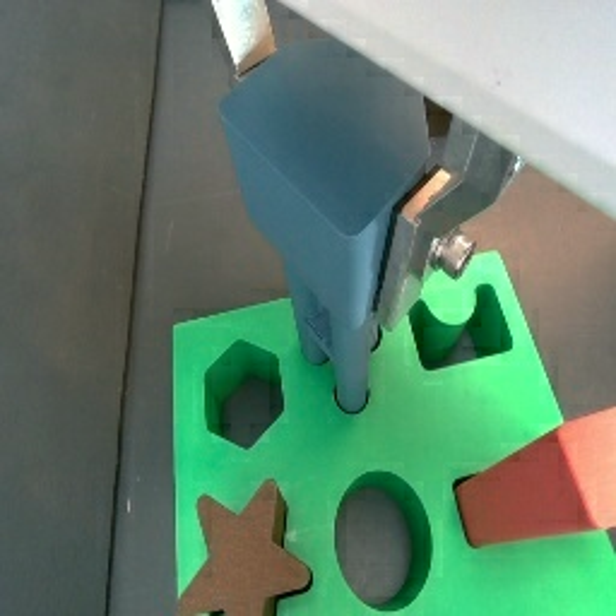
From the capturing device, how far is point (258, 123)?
13.1 centimetres

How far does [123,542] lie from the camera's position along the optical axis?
25.3cm

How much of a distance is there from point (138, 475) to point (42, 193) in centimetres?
17.3

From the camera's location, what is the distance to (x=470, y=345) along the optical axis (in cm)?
29.0

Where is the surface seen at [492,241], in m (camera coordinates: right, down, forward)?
(0.167, -0.045, 0.327)

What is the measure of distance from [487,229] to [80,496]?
35.2 cm

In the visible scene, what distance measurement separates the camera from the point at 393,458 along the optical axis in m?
0.22

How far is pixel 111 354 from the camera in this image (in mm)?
285

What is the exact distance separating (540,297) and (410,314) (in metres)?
0.12

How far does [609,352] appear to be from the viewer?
0.29 metres

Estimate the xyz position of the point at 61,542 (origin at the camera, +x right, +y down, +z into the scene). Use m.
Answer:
(-0.146, 0.106, 0.228)

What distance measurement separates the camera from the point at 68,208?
29.2 cm

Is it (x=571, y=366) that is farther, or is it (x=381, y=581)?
(x=571, y=366)

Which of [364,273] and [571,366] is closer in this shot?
[364,273]

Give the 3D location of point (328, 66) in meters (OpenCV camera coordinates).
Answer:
(0.010, -0.068, 0.139)

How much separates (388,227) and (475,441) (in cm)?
14.1

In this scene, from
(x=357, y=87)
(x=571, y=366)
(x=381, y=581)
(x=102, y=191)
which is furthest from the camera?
(x=102, y=191)

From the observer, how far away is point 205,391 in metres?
0.24

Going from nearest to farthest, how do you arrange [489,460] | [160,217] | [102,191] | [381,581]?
[489,460], [381,581], [102,191], [160,217]

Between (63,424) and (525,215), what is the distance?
15.29 inches

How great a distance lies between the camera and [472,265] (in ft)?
0.86

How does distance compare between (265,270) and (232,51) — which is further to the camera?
(265,270)

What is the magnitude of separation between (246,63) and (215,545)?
0.15m
